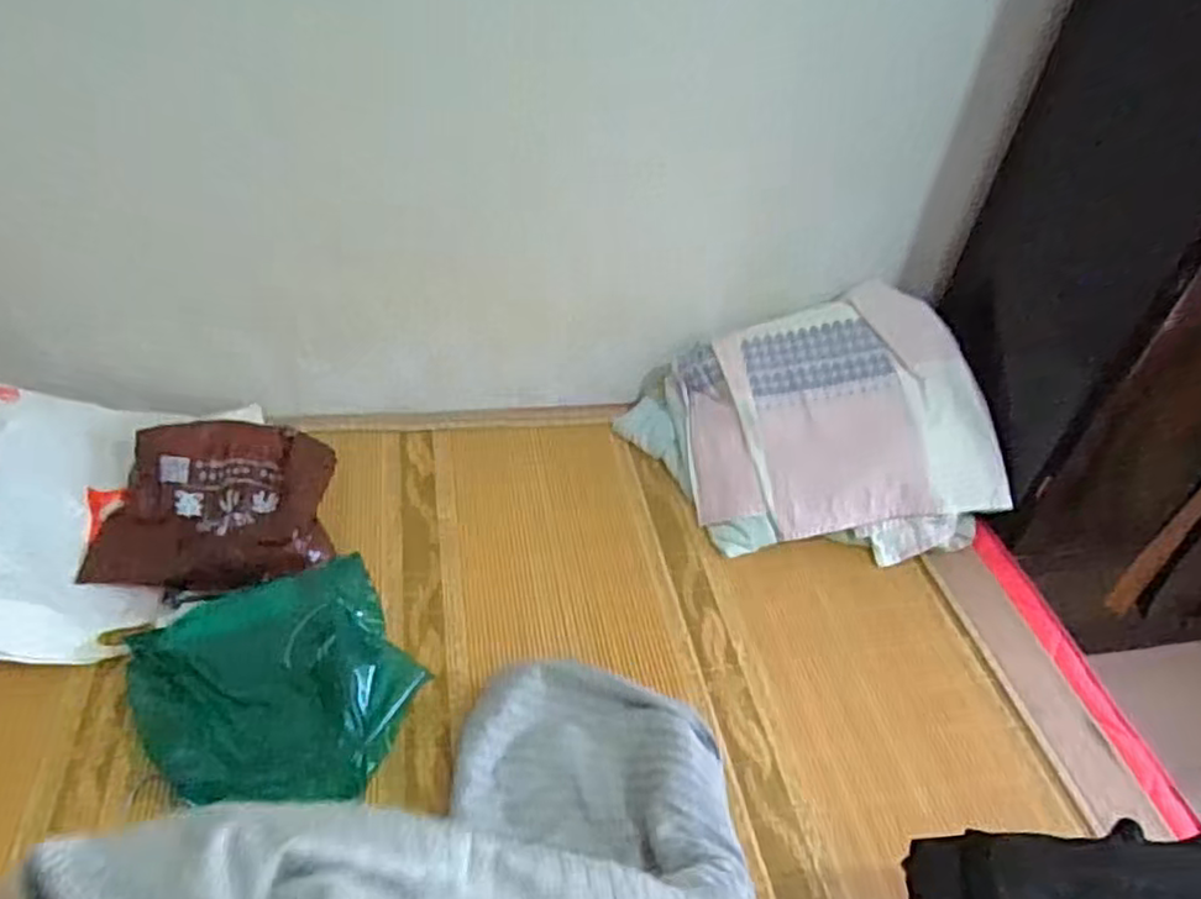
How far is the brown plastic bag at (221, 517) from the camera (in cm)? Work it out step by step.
Endpoints: (85, 550), (335, 552)
Physical size ≈ 40.5 cm
Apparent size = √((335 - 85)² + (552 - 550)²) = 250 px
Focal length ≈ 800 px
Distance from the camera = focal length × physical size / apparent size = 800 × 40.5 / 250 = 129.6 cm
